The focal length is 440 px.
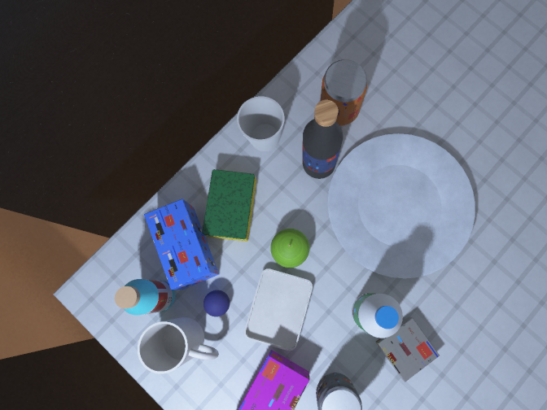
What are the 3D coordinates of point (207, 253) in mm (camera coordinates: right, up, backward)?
(-107, -79, -723)

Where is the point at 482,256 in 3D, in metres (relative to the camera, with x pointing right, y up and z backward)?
(0.359, -0.089, -0.733)

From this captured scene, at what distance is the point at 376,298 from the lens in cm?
61.8

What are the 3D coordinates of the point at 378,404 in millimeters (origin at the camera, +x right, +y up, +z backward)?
(169, -323, -699)

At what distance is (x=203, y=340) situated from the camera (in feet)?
2.389

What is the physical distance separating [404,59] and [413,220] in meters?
0.306

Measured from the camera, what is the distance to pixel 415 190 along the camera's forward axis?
75.9cm

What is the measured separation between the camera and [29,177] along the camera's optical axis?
95.1cm

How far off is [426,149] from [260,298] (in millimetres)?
390

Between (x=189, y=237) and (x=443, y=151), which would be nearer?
(x=189, y=237)

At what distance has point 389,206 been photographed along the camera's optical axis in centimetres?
75.6

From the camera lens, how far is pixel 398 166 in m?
0.769

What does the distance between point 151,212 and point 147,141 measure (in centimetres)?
55.1

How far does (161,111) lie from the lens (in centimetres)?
115.3

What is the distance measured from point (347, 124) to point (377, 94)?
8.1cm

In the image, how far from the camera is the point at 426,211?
75.0cm

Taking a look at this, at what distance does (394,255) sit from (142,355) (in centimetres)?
42.1

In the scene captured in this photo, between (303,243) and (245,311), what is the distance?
0.506ft

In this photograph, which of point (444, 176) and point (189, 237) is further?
point (444, 176)

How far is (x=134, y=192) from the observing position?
4.484 feet
